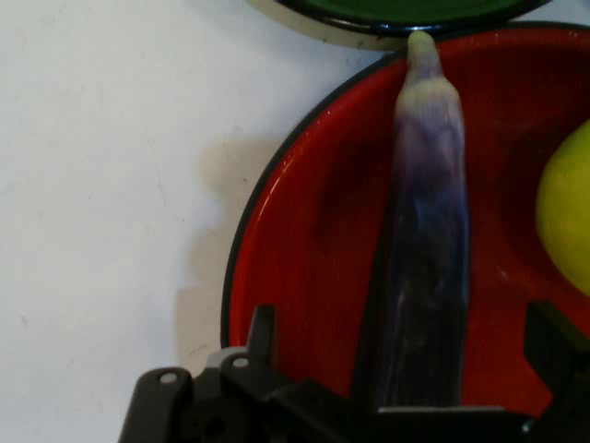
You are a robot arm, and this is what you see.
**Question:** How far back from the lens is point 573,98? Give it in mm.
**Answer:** 239 millimeters

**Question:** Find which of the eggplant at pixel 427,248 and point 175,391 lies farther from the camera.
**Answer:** The eggplant at pixel 427,248

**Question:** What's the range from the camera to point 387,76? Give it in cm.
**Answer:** 22 centimeters

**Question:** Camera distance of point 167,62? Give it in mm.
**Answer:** 267 millimeters

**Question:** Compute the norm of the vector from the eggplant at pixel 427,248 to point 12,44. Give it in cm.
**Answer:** 22 centimeters

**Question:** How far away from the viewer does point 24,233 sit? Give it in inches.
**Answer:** 10 inches

